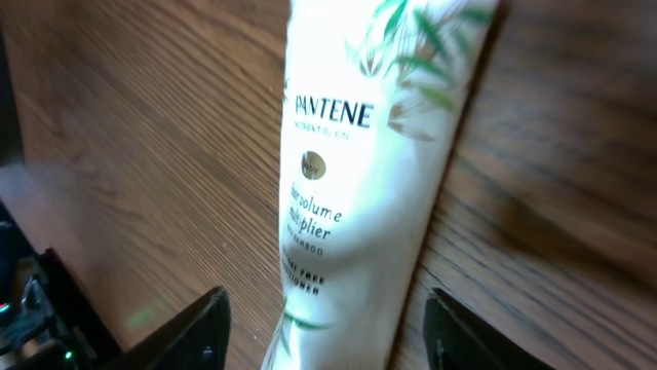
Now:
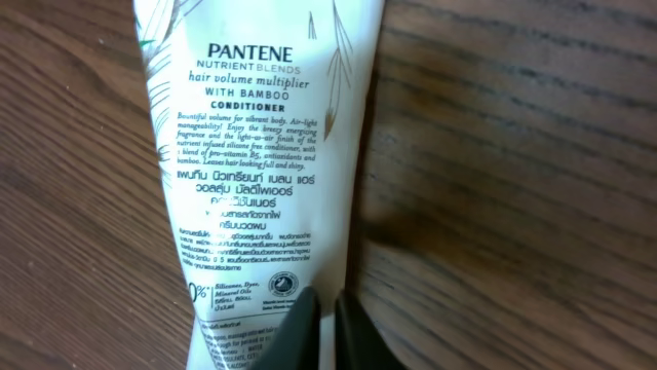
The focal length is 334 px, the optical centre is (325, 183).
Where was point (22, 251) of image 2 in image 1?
[217, 232]
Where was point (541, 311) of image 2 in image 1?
out of view
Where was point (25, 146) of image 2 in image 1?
[226, 141]
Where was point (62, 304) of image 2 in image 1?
[247, 284]
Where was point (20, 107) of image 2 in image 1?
[225, 105]
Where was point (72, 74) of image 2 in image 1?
[276, 76]
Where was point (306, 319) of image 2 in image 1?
on the gripper
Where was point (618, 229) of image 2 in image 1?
out of view
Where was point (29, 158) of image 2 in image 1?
[229, 153]
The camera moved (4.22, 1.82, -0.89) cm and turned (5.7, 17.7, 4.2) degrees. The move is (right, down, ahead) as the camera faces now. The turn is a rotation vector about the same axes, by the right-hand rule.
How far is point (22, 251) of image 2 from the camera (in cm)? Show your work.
Match in image 1: (217, 232)
Lens distortion: small
With the camera's turn undone = (217, 232) rotated by (-5.7, -17.7, -4.2) degrees = (88, 292)
Parallax in x = 88 − 22 = 66 px
Pixels from centre = 88 − 325 = -237 px
Depth = (focal length × move right − pixels from centre × move ahead) ÷ parallax = (334 × 4.22 − (-237) × (-0.89)) ÷ 66 = (1409.48 − 210.93) ÷ 66 = 1198.55 ÷ 66 = 18.2 cm
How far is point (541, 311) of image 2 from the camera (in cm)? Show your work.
Match in image 1: out of view, so can't triangulate
Depth ≈ 10.5 cm
